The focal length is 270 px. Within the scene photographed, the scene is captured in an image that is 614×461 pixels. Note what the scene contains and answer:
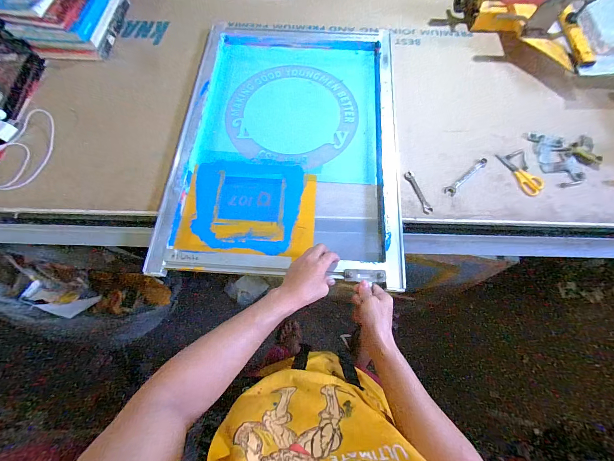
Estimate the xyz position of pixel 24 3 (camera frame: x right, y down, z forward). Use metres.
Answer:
(-0.767, -0.617, 0.728)

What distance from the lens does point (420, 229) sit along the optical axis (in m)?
0.619

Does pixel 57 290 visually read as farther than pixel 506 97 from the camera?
Yes

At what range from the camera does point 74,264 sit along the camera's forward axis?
0.908 meters

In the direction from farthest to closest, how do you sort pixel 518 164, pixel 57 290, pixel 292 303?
1. pixel 57 290
2. pixel 518 164
3. pixel 292 303

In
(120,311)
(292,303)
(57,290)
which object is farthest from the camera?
(120,311)

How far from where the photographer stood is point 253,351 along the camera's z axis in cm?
42.1

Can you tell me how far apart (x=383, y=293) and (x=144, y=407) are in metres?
0.394

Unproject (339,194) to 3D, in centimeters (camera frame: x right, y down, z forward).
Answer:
(7.7, -8.6, 63.8)

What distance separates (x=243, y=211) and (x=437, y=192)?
46.1 centimetres

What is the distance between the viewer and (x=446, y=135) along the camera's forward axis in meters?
0.705

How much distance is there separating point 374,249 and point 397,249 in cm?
5.1

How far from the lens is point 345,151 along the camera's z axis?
68.0cm

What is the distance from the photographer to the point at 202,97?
28.05 inches

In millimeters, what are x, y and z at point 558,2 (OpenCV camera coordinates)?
(632, -572, 671)

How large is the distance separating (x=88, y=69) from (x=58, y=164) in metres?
0.295

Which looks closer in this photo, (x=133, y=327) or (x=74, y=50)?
(x=74, y=50)

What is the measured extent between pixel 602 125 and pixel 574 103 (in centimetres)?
8.8

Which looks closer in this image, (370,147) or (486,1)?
(370,147)

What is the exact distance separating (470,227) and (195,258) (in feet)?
2.055

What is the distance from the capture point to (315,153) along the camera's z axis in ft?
2.222

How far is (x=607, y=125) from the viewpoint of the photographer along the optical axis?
0.690 m

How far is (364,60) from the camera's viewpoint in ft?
2.510
